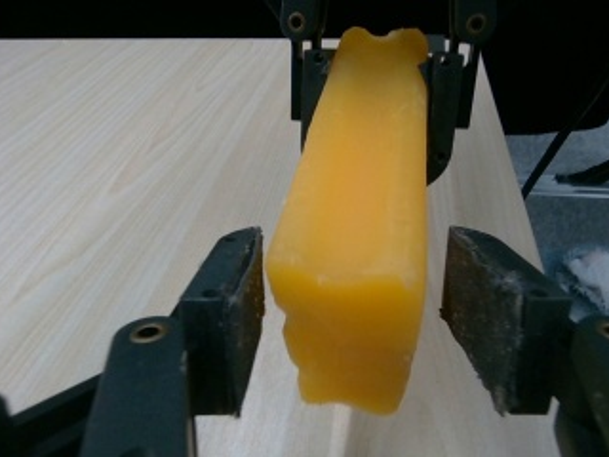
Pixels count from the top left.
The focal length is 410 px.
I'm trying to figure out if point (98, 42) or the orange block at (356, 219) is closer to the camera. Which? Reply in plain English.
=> In this photo, of point (98, 42) and the orange block at (356, 219), the one closer to the camera is the orange block at (356, 219).
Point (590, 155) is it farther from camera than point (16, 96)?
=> Yep
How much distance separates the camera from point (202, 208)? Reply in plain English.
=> The estimated depth of point (202, 208) from the camera is 0.257m.
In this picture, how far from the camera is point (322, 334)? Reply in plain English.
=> The range from the camera to point (322, 334) is 0.091m.
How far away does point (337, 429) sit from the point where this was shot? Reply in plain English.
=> The camera is separated from point (337, 429) by 0.155m.
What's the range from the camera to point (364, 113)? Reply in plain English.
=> Point (364, 113) is at a depth of 0.117m.
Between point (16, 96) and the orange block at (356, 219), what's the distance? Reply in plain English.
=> The distance separating point (16, 96) and the orange block at (356, 219) is roughly 0.435m.
